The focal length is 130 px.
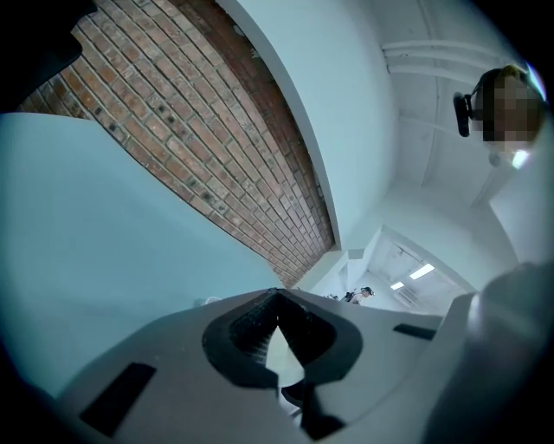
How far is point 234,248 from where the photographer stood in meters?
0.650

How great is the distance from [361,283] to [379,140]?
6759 mm

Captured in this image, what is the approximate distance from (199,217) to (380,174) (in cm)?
190.6

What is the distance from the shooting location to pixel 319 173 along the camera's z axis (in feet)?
2.674

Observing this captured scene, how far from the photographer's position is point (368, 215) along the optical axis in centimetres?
167.8

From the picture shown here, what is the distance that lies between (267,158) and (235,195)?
10.69 inches

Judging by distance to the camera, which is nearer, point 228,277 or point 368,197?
point 228,277

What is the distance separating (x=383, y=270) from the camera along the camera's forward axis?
4716 millimetres

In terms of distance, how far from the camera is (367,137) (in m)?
0.852

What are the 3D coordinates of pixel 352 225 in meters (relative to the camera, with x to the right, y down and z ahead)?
(0.923, 0.045, 1.468)

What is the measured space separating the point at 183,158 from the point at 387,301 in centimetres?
793.1

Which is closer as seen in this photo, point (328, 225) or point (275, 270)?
point (275, 270)

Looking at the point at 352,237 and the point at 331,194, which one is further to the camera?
the point at 352,237

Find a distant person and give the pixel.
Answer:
[368,292]

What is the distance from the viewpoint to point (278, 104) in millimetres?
543

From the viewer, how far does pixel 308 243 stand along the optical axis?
1.324 metres

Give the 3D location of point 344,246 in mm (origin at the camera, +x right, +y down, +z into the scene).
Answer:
(918, 333, 1639)

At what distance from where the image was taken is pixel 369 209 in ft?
5.191
